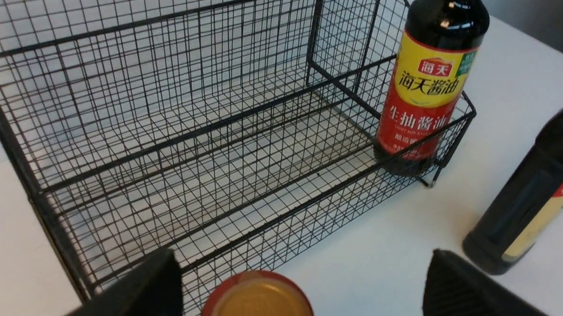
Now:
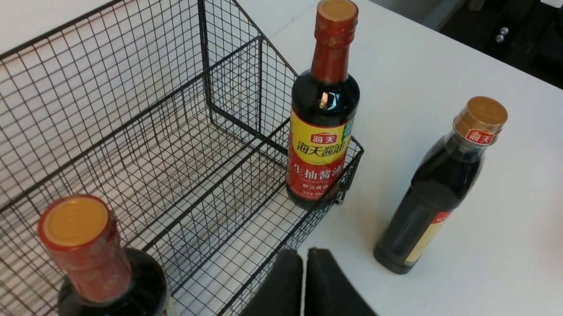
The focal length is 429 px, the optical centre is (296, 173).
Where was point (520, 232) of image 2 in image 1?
out of view
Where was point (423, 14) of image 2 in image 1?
hidden
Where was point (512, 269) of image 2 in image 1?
out of view
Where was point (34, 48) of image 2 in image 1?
out of view
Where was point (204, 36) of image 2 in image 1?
out of view
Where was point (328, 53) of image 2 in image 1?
out of view
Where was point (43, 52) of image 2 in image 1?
out of view
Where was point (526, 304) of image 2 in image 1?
out of view
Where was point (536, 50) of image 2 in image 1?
out of view
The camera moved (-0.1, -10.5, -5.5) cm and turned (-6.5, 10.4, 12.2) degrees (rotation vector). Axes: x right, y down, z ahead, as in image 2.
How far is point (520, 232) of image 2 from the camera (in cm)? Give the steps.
Same point in image 1: out of view, so can't triangulate
Depth by eye: about 58.1 cm
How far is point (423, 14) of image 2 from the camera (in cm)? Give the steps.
Same point in image 1: hidden, so can't triangulate
Depth by eye: about 184.2 cm
